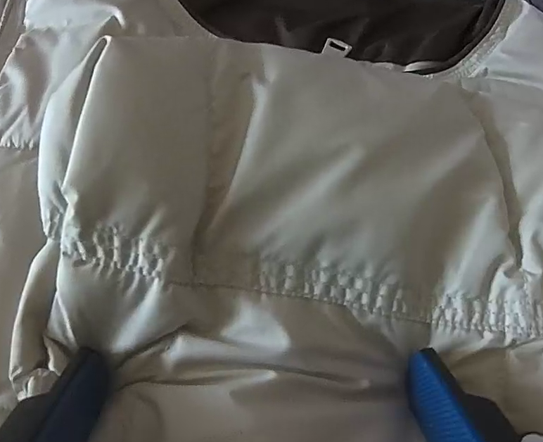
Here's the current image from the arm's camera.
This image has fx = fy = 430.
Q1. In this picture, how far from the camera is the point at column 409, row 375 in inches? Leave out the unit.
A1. 4.1

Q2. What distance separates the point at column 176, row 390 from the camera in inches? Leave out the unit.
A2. 3.8

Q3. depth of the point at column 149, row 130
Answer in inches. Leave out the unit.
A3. 4.0

